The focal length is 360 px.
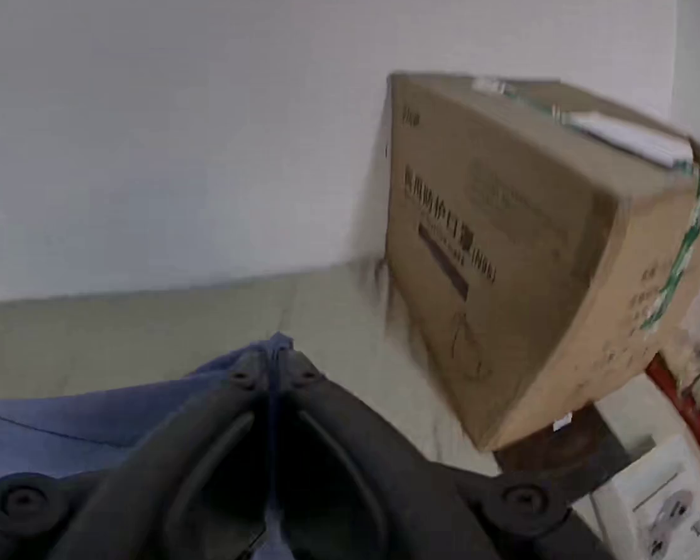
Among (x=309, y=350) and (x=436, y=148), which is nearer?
(x=436, y=148)

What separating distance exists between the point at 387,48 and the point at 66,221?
895mm

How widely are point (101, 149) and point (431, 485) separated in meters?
0.860

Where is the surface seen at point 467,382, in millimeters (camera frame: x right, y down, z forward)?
(218, 190, 633)

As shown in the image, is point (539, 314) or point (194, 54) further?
point (194, 54)

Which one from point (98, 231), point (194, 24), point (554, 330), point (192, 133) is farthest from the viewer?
point (98, 231)

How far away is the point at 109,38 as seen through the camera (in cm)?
48.1

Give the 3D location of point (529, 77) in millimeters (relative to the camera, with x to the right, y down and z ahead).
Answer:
(519, -506, 804)

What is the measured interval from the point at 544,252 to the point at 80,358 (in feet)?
3.028

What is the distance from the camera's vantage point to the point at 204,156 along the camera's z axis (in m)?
0.714

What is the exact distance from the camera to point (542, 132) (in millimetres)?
417

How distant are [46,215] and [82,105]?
1.067 feet

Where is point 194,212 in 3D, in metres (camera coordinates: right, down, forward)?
(-0.373, -0.157, 0.790)

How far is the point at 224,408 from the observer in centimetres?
8.0

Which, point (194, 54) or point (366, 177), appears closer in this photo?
point (194, 54)

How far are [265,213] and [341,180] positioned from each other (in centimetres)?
20.5

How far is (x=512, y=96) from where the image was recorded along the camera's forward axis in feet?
2.022

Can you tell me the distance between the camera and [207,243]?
2.800 feet

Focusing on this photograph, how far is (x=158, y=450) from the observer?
2.45 inches

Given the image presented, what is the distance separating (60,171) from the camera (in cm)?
61.6

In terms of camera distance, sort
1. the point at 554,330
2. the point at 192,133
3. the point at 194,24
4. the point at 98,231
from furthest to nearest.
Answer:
the point at 98,231 > the point at 192,133 > the point at 194,24 > the point at 554,330

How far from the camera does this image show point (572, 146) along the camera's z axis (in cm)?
37.7

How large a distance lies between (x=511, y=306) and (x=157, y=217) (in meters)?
0.772
